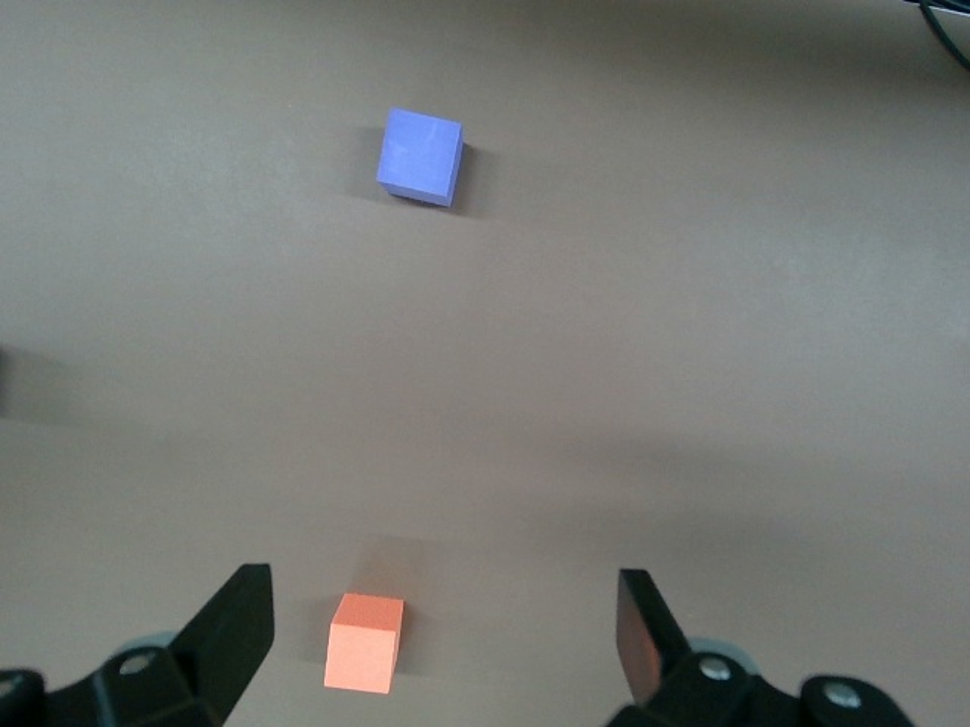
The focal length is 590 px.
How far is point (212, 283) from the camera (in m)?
0.55
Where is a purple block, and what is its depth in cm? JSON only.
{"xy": [419, 155], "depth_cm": 47.8}
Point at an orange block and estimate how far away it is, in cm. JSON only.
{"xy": [366, 641], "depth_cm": 53.3}
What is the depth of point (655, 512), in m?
0.58
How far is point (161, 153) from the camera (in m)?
0.53
